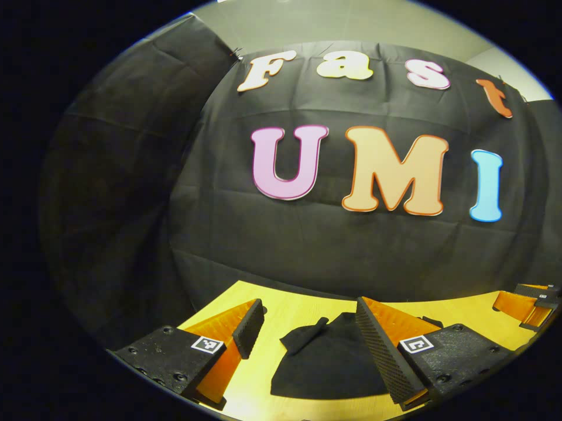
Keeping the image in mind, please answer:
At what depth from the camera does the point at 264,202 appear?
0.652 metres

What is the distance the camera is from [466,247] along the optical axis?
1.194ft

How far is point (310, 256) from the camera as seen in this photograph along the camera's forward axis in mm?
591

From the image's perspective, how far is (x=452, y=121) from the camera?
0.353 metres

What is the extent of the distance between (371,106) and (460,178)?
41.1 cm

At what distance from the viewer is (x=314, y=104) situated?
1.863ft

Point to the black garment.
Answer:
(329, 362)

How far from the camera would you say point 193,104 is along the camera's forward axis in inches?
26.91

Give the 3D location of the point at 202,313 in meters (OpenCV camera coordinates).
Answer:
(-0.217, 0.296, 0.384)

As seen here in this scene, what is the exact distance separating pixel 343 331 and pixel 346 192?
0.444 m

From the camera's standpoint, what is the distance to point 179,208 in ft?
2.540

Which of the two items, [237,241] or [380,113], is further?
[237,241]

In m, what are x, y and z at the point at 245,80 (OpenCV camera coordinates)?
(-0.218, -0.741, 0.714)

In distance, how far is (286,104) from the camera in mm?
619

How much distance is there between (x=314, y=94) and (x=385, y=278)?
0.788 m

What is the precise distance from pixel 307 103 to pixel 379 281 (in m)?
0.758

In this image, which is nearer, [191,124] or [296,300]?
[296,300]

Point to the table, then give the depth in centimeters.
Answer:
(312, 307), 45.2 centimeters

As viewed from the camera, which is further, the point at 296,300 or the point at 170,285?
the point at 170,285
